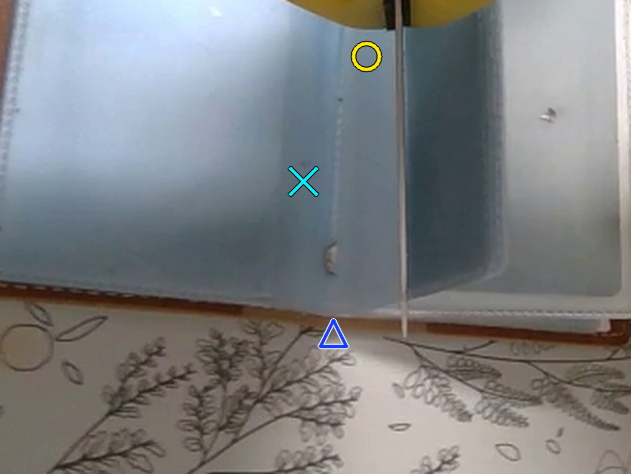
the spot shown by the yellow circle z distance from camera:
0.152m.
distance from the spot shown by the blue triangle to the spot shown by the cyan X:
0.034m.
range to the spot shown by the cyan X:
0.156m.
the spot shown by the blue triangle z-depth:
0.160m.
